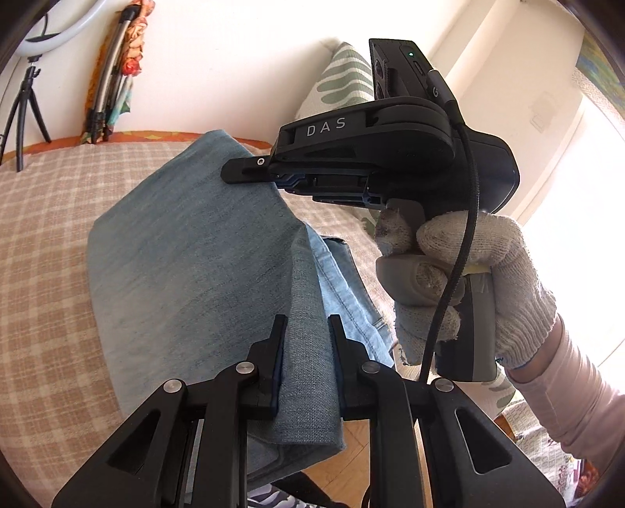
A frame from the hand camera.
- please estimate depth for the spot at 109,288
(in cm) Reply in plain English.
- The spot at 109,288 lies at roughly 13.3cm from the camera.
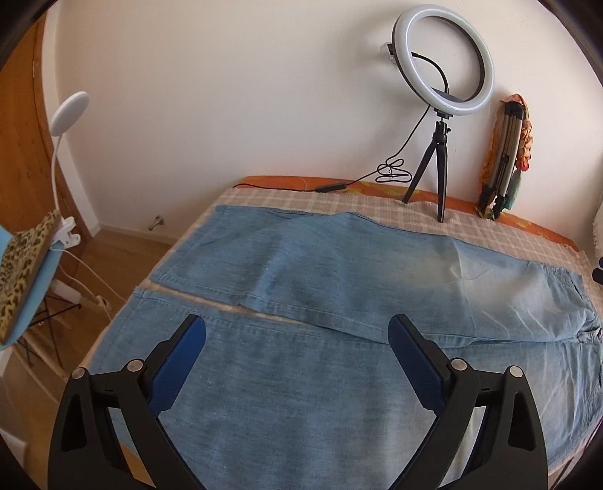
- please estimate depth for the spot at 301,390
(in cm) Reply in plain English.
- The spot at 301,390 lies at roughly 19.7cm from the camera.
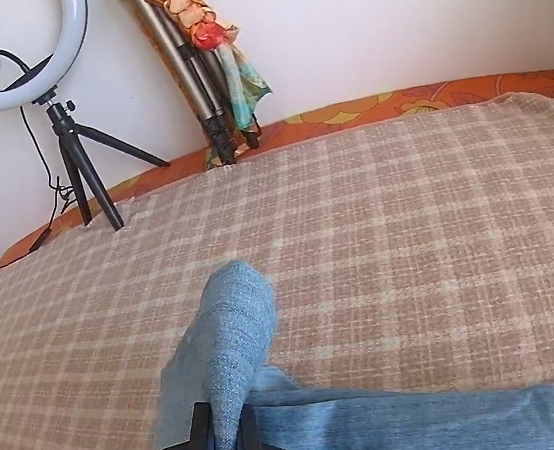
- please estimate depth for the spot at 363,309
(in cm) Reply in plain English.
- The spot at 363,309 lies at roughly 27.7cm from the camera.
